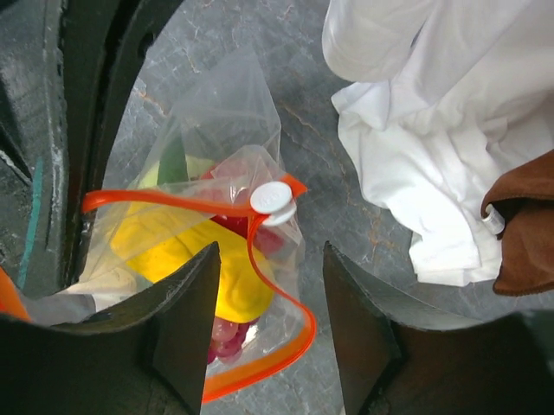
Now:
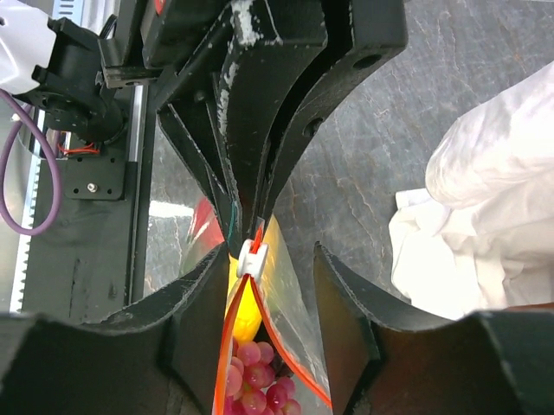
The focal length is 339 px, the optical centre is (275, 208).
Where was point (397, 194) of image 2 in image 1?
[333, 97]
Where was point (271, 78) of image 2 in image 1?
moved
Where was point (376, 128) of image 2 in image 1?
[285, 33]
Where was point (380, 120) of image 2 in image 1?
[287, 22]
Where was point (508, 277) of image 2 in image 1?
[494, 140]
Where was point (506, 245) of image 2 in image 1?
[482, 104]
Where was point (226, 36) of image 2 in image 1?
moved
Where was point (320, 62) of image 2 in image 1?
moved
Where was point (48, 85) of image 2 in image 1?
moved
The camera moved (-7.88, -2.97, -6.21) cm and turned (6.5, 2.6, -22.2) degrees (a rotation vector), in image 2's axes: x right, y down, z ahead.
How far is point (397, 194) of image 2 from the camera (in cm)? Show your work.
Same point in image 1: (333, 97)
Lens distortion: small
Without the rotation = (333, 97) rotated by (-6.5, -2.6, 22.2) degrees = (345, 164)
Shift in x = 345 - 397 = -52 px
Pixels from centre = 345 - 275 = 70 px
Depth = (focal length × move right - pixels from centre × move ahead) / shift = (339 × (-7.88) - 70 × (-6.21)) / (-52) = (-2671.32 - (-434.7)) / (-52) = -2236.62 / (-52) = 43.0 cm
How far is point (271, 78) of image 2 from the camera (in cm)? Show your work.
Same point in image 1: it moved, so can't triangulate
Depth ≈ 8.3 cm
